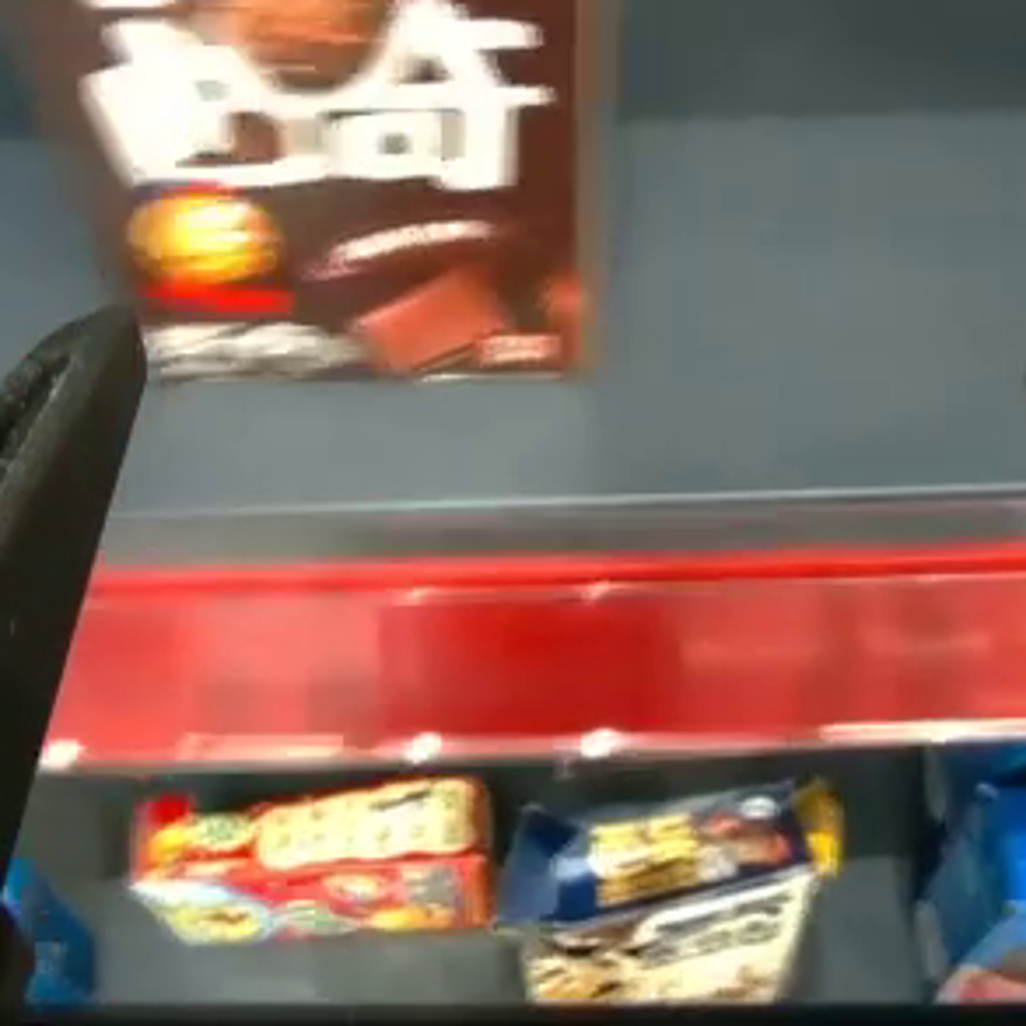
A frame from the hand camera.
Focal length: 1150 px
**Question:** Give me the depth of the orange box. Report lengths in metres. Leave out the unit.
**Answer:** 0.480

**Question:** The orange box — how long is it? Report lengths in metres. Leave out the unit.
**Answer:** 0.151

